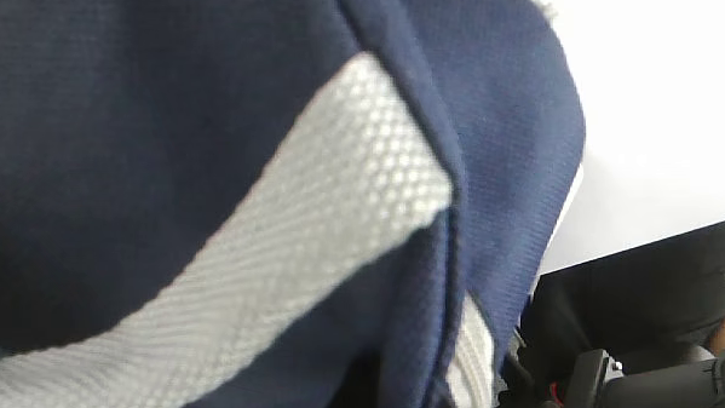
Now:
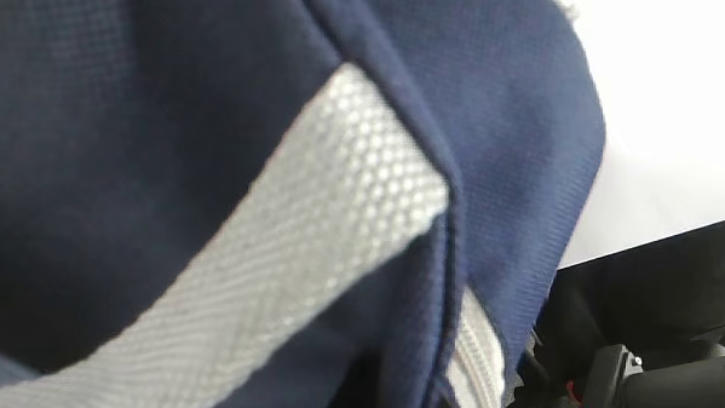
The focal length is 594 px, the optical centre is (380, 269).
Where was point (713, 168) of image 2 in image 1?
[691, 174]
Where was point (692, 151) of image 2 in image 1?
[670, 157]
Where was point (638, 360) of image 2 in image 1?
[618, 364]
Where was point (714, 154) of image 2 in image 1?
[692, 160]
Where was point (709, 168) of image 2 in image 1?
[687, 174]
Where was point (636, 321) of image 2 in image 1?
[618, 324]
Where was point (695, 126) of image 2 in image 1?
[672, 133]
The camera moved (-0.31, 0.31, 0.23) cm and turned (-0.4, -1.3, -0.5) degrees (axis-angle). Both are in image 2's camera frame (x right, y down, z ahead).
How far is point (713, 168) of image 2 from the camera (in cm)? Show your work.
Same point in image 1: (691, 174)
Lens distortion: small
Corrected for the turn = (691, 174) rotated by (0.4, 1.3, 0.5) degrees = (710, 171)
Shift in x = 710 − 713 = -3 px, too small to triangulate
Estimated depth ≈ 65.5 cm
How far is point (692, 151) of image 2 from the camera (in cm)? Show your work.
Same point in image 1: (670, 157)
Lens distortion: small
Corrected for the turn = (670, 157) rotated by (0.4, 1.3, 0.5) degrees = (688, 154)
Shift in x = 688 − 692 = -4 px, too small to triangulate
Estimated depth ≈ 64.9 cm
